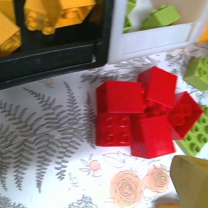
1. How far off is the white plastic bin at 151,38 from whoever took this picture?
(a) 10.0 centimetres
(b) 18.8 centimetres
(b) 18.8 centimetres
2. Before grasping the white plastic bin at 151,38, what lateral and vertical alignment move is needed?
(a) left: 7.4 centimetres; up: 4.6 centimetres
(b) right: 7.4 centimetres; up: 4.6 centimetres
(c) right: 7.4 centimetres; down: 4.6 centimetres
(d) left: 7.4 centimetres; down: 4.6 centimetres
(b) right: 7.4 centimetres; up: 4.6 centimetres
